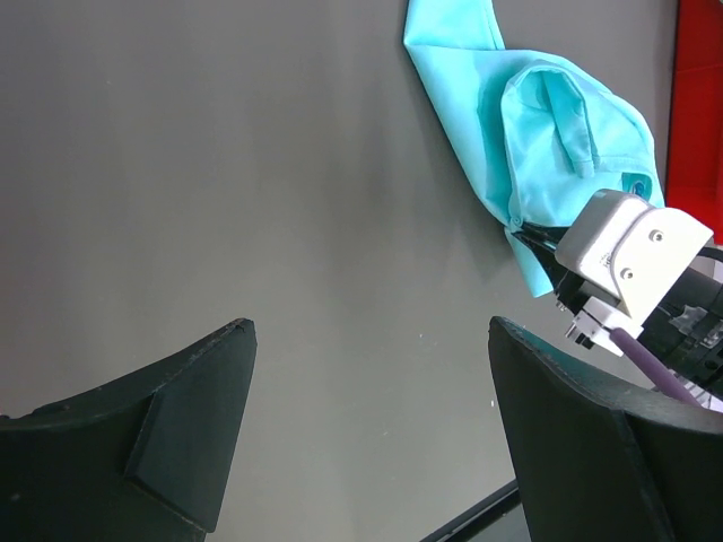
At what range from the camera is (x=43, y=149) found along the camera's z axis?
22.4 centimetres

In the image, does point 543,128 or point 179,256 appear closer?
point 179,256

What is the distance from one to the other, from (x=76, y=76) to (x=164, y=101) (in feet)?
0.139

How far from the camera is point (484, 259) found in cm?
42.2

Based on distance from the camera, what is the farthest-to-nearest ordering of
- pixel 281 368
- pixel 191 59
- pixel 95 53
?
pixel 281 368, pixel 191 59, pixel 95 53

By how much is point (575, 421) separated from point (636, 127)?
1.279ft

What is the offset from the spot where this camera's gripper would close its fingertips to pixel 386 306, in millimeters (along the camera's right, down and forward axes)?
(15, 10, 218)

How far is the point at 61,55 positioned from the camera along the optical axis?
221 millimetres

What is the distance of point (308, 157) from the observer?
0.304 meters

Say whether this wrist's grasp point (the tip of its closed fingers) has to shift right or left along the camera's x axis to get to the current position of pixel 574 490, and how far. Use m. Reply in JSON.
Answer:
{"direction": "right", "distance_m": 0.040}

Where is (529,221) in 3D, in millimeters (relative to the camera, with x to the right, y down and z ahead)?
(141, -43, 382)

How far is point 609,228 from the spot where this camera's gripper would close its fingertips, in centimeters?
11.8

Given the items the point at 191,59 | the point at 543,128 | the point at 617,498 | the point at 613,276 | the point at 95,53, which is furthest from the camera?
the point at 543,128

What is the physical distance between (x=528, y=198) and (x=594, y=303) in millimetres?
190

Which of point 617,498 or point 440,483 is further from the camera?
point 440,483

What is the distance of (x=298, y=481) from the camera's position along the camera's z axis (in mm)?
351

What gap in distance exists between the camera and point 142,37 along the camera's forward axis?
9.37 inches

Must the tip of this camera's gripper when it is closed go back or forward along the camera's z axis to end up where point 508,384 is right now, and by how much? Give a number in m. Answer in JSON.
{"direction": "back", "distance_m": 0.023}

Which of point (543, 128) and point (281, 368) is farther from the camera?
point (543, 128)

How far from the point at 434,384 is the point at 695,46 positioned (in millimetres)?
516

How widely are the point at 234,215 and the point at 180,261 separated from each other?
4.4cm

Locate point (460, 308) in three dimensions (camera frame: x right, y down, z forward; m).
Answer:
(0.088, 0.035, 0.417)

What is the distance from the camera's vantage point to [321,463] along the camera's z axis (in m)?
0.360

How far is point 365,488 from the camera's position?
392 mm

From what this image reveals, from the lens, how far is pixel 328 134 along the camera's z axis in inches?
12.18

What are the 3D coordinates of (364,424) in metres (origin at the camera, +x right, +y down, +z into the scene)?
(-0.003, 0.130, 0.377)

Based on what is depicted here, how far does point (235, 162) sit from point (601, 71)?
1.363 feet
